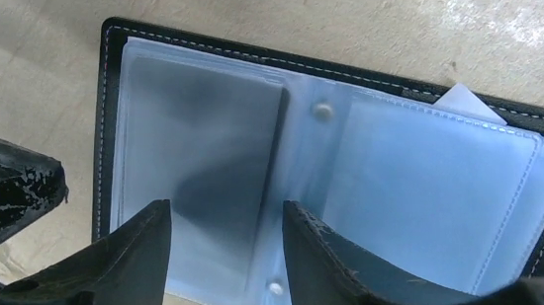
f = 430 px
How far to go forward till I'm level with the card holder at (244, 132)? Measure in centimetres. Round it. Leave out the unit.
2
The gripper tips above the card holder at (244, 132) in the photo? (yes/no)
no
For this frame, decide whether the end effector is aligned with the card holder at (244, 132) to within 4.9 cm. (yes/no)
yes
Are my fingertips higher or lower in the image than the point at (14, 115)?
lower
